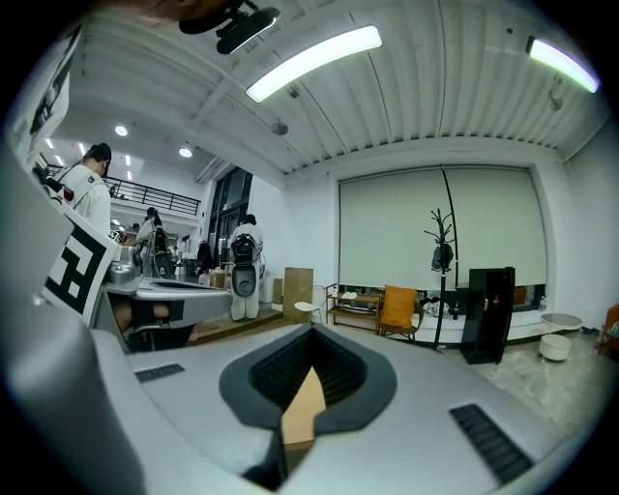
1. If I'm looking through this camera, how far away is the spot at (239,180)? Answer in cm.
~433.9 centimeters.
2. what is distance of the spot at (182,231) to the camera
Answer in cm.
~524.0 centimeters.
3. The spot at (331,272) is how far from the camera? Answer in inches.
~86.4 inches.
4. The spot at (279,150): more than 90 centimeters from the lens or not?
Yes.
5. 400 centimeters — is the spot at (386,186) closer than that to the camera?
Yes.
